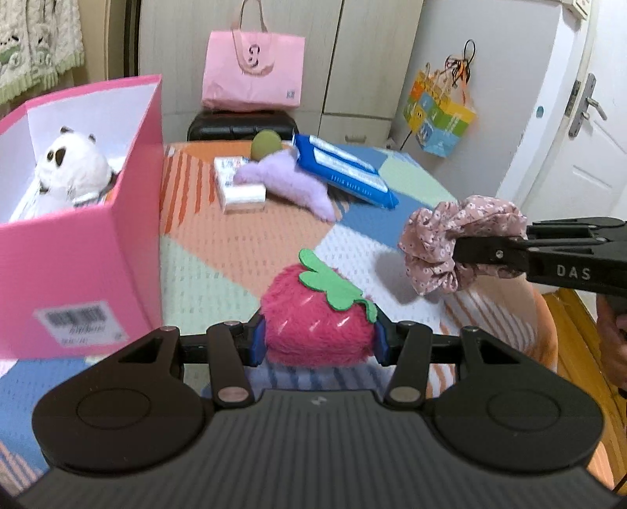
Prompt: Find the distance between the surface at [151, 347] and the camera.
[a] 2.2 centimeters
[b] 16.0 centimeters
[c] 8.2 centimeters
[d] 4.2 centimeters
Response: c

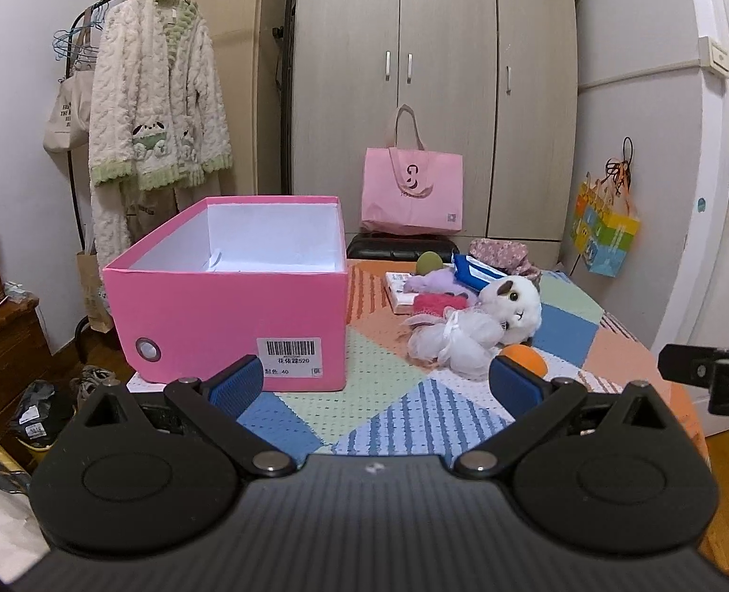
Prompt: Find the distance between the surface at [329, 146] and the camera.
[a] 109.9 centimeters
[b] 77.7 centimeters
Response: a

